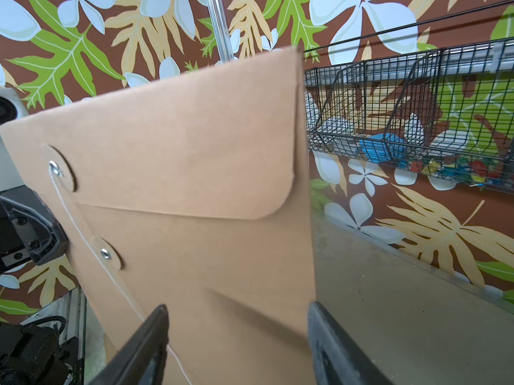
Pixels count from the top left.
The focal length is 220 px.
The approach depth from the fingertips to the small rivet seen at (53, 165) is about fifty-nine millimetres.
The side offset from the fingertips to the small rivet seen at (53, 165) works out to one hundred eleven millimetres left.
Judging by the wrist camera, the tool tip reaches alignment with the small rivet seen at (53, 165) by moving up.
